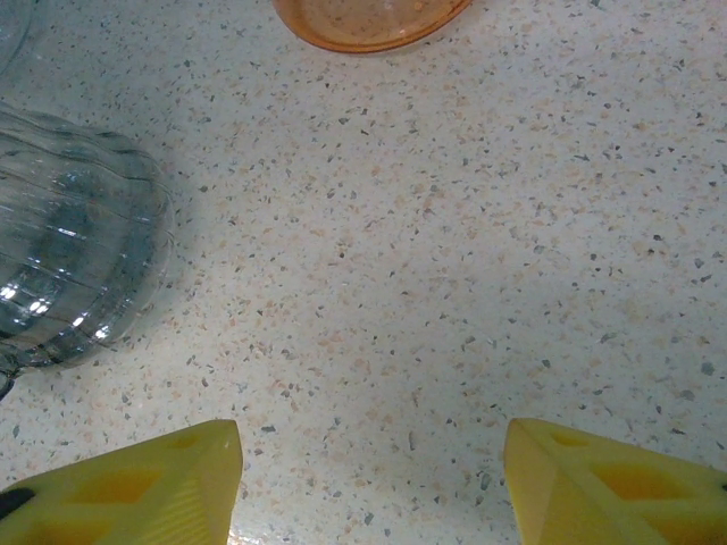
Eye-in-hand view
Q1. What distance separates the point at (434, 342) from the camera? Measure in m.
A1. About 0.160 m.

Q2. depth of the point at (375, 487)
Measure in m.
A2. About 0.153 m.

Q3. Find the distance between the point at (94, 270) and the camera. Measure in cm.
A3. About 16.2 cm.

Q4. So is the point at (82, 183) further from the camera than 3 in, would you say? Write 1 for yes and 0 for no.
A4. 1

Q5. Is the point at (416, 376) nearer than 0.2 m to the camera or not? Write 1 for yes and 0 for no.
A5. 1

